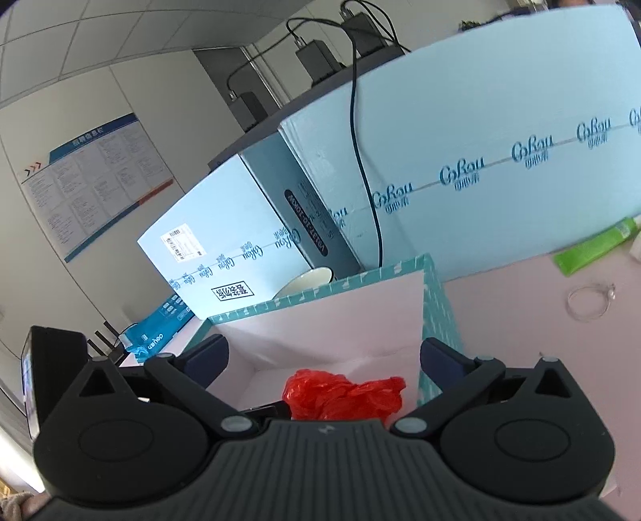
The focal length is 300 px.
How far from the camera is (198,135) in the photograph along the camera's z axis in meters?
2.426

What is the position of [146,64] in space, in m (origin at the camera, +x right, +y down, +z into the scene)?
(-1.692, -1.921, 1.976)

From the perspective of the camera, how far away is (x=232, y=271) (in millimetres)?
529

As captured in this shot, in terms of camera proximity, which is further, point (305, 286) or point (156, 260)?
point (156, 260)

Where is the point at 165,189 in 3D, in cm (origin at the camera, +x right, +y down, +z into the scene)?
(-126.3, -60.7, 207.7)

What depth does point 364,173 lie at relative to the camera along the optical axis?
1.055 ft

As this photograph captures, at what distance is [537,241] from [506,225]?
0.162 feet

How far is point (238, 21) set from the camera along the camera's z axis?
8.029 feet

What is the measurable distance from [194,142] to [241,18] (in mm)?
1682

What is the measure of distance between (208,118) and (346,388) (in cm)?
303.7

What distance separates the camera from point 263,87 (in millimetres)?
3476

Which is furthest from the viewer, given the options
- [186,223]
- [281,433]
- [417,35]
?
[417,35]

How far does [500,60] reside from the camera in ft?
0.646

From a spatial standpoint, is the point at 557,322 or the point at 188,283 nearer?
the point at 557,322

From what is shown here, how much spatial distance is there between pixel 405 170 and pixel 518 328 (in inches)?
8.11

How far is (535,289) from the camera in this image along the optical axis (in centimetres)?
27.3

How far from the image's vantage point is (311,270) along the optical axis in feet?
1.405
